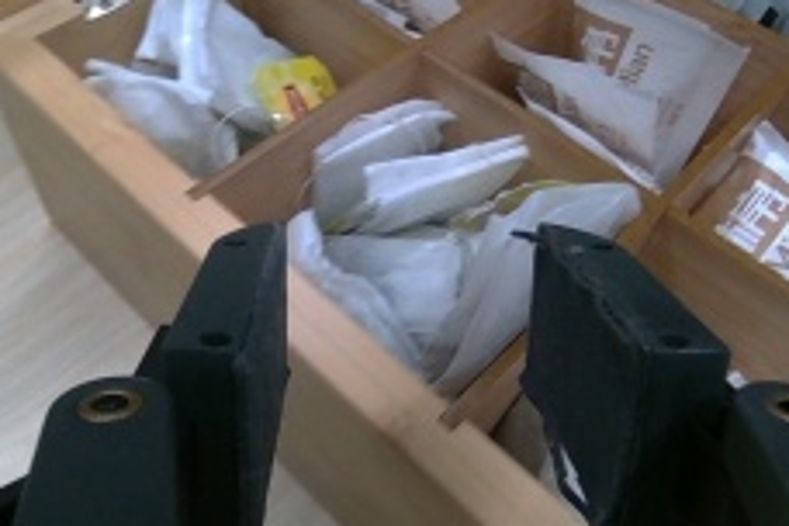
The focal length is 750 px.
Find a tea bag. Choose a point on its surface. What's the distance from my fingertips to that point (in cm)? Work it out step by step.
Where the fingertips would meet: pixel (413, 299), depth ≈ 11.4 cm
Tea bag: pixel (164, 105), depth ≈ 17.5 cm
Ahead = object depth − fingertip depth = 17.5 − 11.4 = 6.1 cm
Right of the fingertips ≈ -5.3 cm
Down from the fingertips ≈ -4.1 cm
Total distance = √(ahead² + right² + down²) = √(6.1² + (-5.3)² + (-4.1)²) = 9.1 cm
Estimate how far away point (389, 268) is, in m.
0.170
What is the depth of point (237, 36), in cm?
19.9
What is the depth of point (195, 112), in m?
0.173
